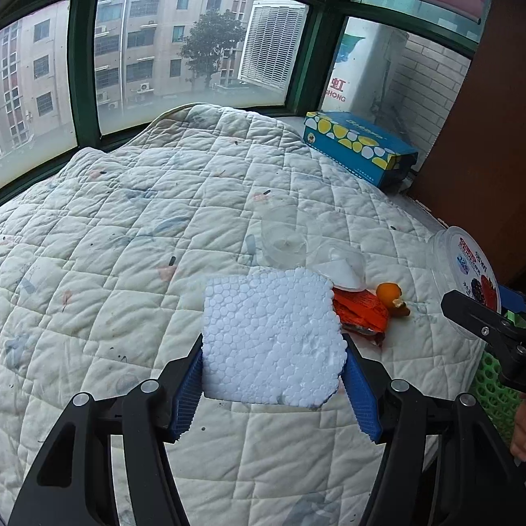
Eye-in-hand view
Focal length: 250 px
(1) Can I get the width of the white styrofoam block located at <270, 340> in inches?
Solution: 2.4 in
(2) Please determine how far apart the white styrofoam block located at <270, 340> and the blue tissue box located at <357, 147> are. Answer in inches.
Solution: 17.8 in
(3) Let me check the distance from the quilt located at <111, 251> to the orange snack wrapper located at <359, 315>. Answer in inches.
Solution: 11.3 in
